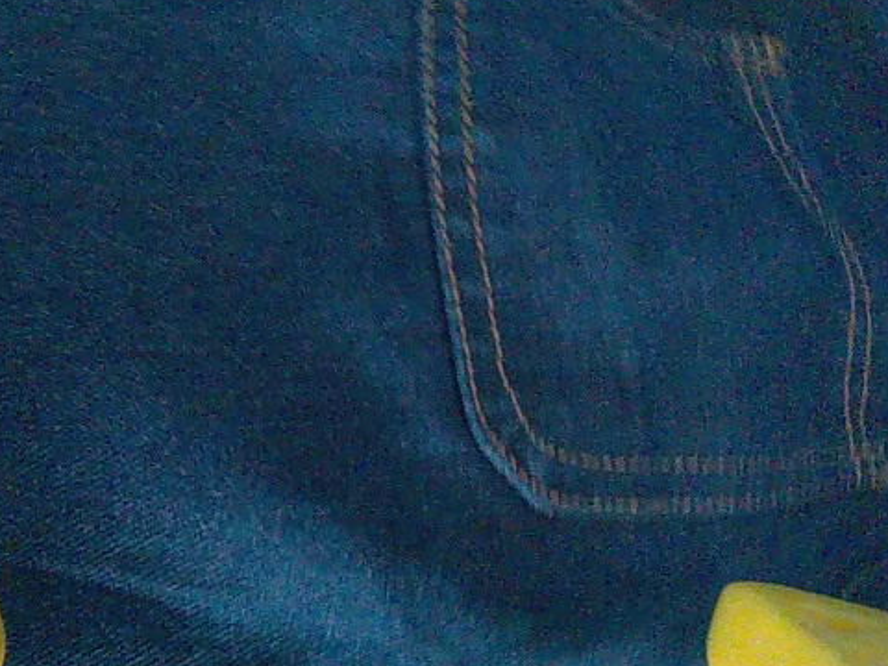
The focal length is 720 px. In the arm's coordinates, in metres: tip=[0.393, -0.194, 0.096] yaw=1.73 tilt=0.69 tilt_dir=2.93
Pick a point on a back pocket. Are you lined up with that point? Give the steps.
Back pocket: at (639, 283)
Spot straight below the gripper: (290, 578)
Gap right in the picture ~ 0.089 m
Gap up in the picture ~ 0.066 m
Picture right, in the arm's axes = (cos(yaw), sin(yaw)) = (cos(1.73), sin(1.73)) = (-0.159, 0.987)
Picture up, in the arm's axes = (-sin(yaw), cos(yaw)) = (-0.987, -0.159)
Move = gap right * picture right + gap up * picture up = 0.089 * (-0.159, 0.987) + 0.066 * (-0.987, -0.159) = (-0.079, 0.077) m
Target = tip + move = (0.393, -0.194) + (-0.079, 0.077) = (0.314, -0.117) m
Distance to move = sqrt((-0.079)**2 + 0.077**2) = 0.110 m
Lined up (within 0.02 m)? 0.110 >= 0.02, so no
